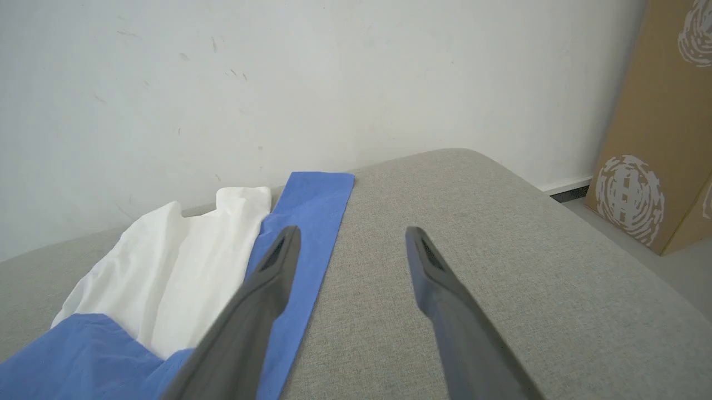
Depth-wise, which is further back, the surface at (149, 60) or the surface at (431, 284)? The surface at (149, 60).
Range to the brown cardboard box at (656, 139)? 23.0 in.
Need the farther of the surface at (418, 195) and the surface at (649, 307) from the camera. The surface at (418, 195).
